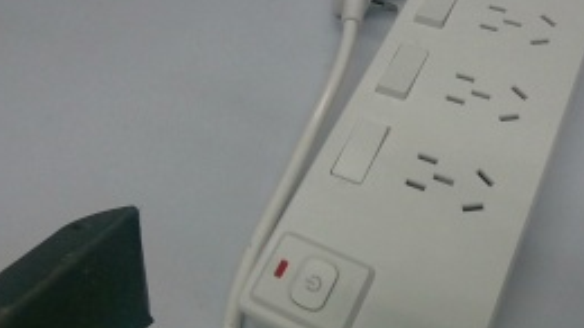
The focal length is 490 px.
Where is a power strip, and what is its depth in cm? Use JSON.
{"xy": [380, 272], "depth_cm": 17.5}
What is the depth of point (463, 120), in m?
0.200
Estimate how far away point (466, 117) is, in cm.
20.1
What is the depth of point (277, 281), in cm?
17.7
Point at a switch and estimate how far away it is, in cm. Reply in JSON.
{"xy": [434, 10], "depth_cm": 22.7}
